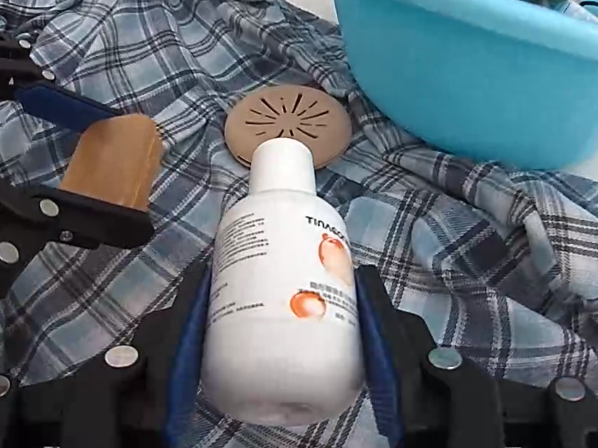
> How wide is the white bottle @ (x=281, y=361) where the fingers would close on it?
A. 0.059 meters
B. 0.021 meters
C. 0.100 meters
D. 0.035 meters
D.
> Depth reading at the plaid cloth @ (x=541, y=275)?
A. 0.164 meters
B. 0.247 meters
A.
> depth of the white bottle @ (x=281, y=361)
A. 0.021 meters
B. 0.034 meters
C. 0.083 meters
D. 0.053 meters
C.
